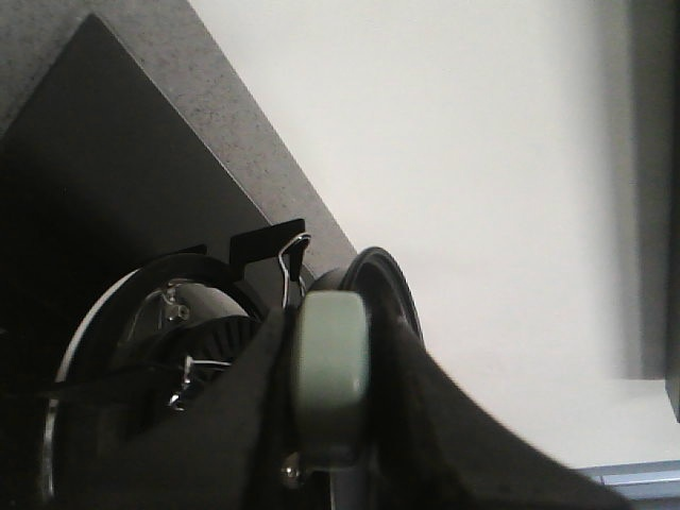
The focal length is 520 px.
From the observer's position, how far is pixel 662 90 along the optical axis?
397 mm

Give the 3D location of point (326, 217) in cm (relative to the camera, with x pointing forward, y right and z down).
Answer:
(52.8, -1.4, -1.4)

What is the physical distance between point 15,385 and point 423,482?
18.0 cm

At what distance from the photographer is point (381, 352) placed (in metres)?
0.103

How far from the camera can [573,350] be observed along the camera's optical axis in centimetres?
72.1

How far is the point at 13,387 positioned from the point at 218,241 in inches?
6.29

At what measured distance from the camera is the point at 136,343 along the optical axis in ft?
0.761

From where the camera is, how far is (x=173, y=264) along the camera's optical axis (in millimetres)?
266

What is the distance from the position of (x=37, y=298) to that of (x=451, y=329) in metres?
0.576

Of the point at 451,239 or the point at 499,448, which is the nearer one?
the point at 499,448

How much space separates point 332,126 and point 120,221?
231 mm

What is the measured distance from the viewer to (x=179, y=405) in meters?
0.185

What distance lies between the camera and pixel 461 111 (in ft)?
1.399

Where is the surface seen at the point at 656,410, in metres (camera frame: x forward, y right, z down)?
(0.852, 0.511, 0.291)

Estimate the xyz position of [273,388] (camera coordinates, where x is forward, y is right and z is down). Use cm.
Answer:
(8.6, -1.1, 2.6)

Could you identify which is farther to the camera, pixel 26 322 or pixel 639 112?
pixel 639 112

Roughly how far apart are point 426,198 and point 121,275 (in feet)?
1.061

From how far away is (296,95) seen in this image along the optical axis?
1.404 ft

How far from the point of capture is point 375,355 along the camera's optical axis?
10.7 centimetres

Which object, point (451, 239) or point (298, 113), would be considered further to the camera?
point (451, 239)

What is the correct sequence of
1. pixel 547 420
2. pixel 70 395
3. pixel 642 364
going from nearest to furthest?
pixel 70 395 → pixel 642 364 → pixel 547 420

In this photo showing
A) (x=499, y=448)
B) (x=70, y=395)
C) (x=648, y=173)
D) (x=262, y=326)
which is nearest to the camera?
(x=499, y=448)

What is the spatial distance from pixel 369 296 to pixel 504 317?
493mm
